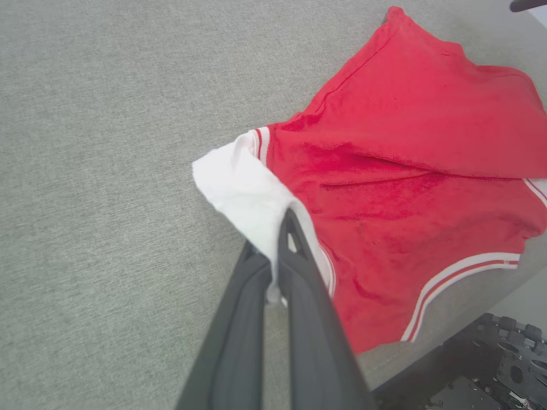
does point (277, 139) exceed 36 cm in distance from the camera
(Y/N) N
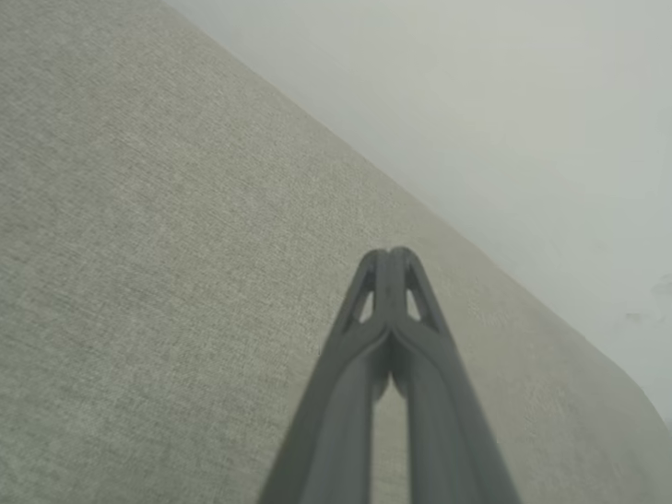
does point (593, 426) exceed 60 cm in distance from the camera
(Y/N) N
